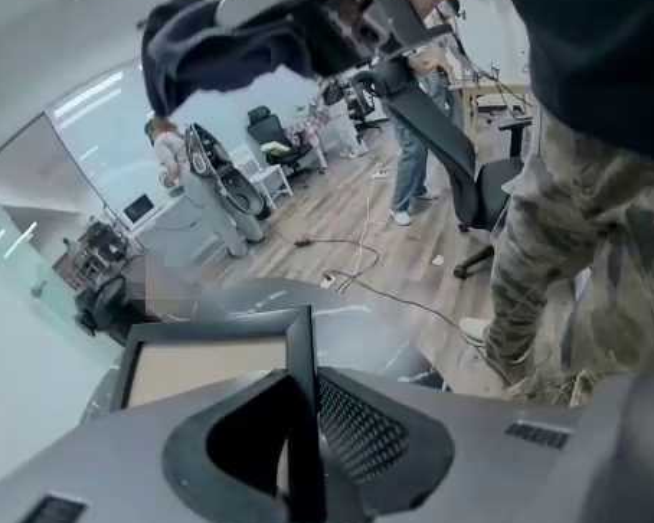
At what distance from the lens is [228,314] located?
383mm

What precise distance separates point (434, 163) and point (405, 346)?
2.285 meters

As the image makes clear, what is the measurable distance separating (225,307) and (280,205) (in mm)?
2309

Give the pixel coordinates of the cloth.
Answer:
[221, 43]

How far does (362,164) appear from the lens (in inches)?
100.76

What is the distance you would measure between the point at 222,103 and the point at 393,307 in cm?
292.7

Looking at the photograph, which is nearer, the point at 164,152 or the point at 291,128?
the point at 164,152

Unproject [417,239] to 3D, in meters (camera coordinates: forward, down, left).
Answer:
(1.360, -0.136, -0.577)

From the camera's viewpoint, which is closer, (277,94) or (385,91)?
(385,91)

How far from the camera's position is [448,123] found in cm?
85.4

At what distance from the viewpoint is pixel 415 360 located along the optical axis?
0.227 meters

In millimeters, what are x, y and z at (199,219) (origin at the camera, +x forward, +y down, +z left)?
(1964, -431, 1295)

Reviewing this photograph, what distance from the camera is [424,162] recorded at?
4.447 feet

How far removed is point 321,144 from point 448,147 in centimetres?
269.3

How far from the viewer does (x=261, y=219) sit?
236.3 centimetres

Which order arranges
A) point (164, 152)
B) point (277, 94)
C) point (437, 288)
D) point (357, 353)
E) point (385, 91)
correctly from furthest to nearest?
point (277, 94)
point (164, 152)
point (437, 288)
point (385, 91)
point (357, 353)

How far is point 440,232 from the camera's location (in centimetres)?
132.7

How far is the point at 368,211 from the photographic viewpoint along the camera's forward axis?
1789 mm
